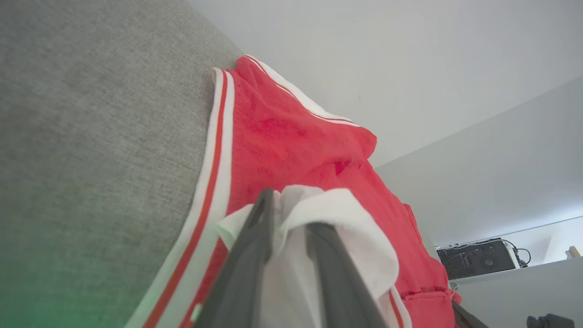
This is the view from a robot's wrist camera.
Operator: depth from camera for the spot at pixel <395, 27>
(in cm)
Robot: approx. 38.9cm
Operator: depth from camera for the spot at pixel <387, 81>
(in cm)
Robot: approx. 47.2cm
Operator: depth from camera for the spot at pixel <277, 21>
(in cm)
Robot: approx. 39.9cm
